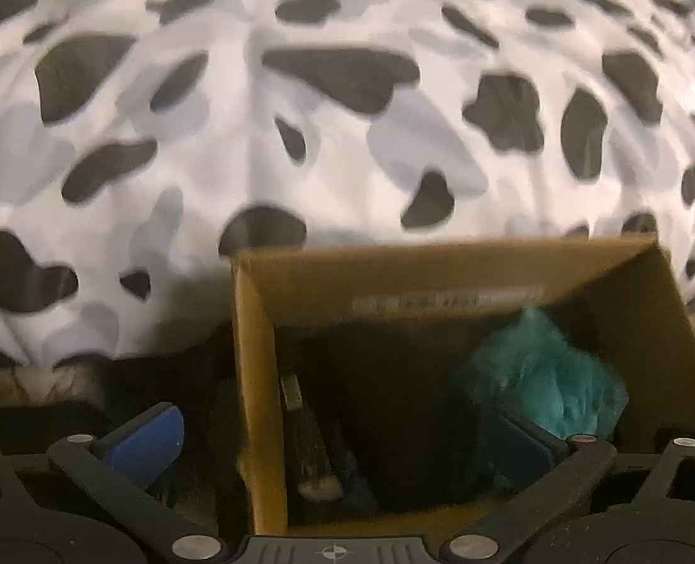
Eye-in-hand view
How far is it from point [268, 263] over to point [599, 324]?
(1) 24.1cm
(2) 50.5cm
-> (1) 24.1cm
Give an estimate of the distance between the cow-print bedspread at [338, 70] and point [393, 295].
(1) 15.8cm
(2) 31.1cm
(3) 61.1cm
-> (1) 15.8cm
Camera distance of the cow-print bedspread at [338, 70]?
(1) 14.9cm
(2) 29.8cm
(3) 7.4cm
(4) 3.7cm
-> (2) 29.8cm
Tell which is farther away: point [599, 324] or point [235, 174].
(1) point [599, 324]
(2) point [235, 174]
-> (1) point [599, 324]
Tell me how far into the scene point [393, 295] sits, measured from the camera.
(1) 27.4cm
(2) 52.6cm
-> (1) 27.4cm
